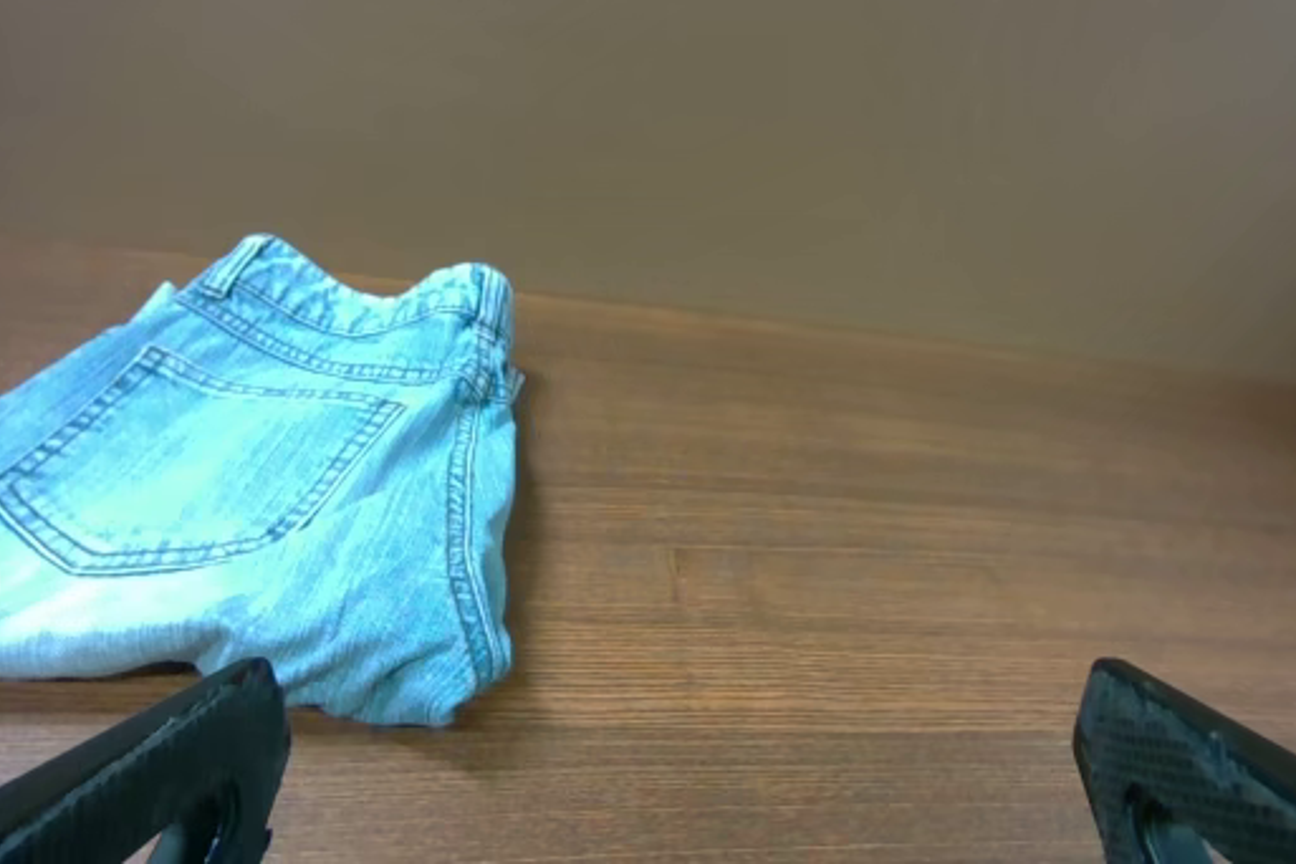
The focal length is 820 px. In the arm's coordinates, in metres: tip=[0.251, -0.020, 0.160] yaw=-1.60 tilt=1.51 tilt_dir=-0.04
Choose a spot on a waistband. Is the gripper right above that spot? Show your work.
Waistband: pixel (264, 269)
Going straight down, the gripper lands: below the image
Error right in the image ≈ -0.209 m
Error up in the image ≈ 0.342 m
Image right, in the arm's axes = (cos(yaw), sin(yaw)) = (cos(-1.60), sin(-1.60)) = (-0.029, -1.000)
Image up, in the arm's axes = (-sin(yaw), cos(yaw)) = (1.000, -0.029)
Move = error right × image right + error up × image up = -0.209 × (-0.029, -1.000) + 0.342 × (1.000, -0.029) = (0.348, 0.199) m
Goal = tip + move = (0.251, -0.020) + (0.348, 0.199) = (0.599, 0.179) m
Distance to move = √(0.348² + 0.199²) = 0.401 m
Lined up (within 0.02 m)? 0.401 ≥ 0.02, so no
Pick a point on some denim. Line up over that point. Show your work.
Denim: pixel (223, 498)
Going straight down, the gripper lands: below the image
Error right in the image ≈ -0.161 m
Error up in the image ≈ 0.194 m
Image right, in the arm's axes = (cos(yaw), sin(yaw)) = (cos(-1.60), sin(-1.60)) = (-0.029, -1.000)
Image up, in the arm's axes = (-sin(yaw), cos(yaw)) = (1.000, -0.029)
Move = error right × image right + error up × image up = -0.161 × (-0.029, -1.000) + 0.194 × (1.000, -0.029) = (0.199, 0.155) m
Goal = tip + move = (0.251, -0.020) + (0.199, 0.155) = (0.450, 0.135) m
Distance to move = √(0.199² + 0.155²) = 0.252 m
Lined up to begin with (within 0.02 m)? 0.252 ≥ 0.02, so no
